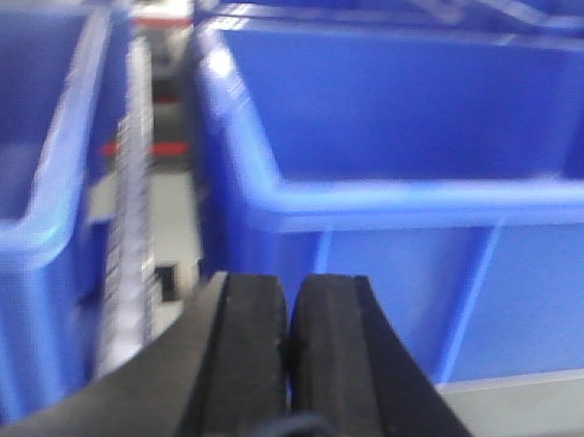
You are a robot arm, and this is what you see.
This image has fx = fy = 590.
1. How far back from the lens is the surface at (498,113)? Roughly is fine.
approx. 71 centimeters
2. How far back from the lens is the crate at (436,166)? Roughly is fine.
approx. 74 centimeters
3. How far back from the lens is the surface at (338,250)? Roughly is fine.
approx. 33 centimeters
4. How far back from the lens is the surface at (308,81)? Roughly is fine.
approx. 64 centimeters
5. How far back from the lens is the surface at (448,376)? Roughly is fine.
approx. 43 centimeters
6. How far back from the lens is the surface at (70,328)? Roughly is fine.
approx. 36 centimeters
